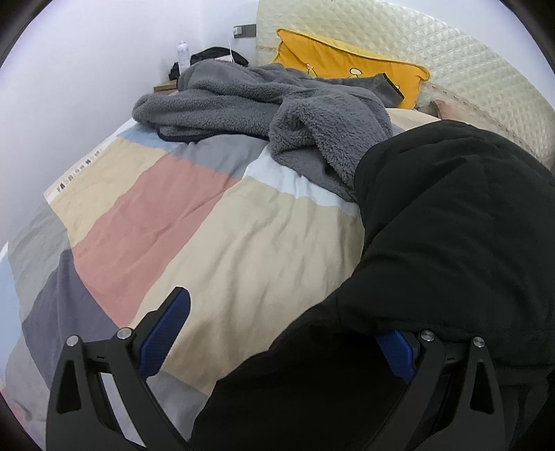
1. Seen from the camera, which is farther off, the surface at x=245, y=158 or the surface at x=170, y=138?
The surface at x=170, y=138
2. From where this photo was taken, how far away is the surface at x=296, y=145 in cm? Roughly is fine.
28 cm
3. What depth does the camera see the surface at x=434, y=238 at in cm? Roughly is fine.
8 cm
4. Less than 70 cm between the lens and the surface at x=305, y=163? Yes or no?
Yes
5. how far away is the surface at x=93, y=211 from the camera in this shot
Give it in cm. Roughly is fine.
24 cm
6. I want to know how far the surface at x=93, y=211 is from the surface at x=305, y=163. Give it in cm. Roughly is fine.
33 cm
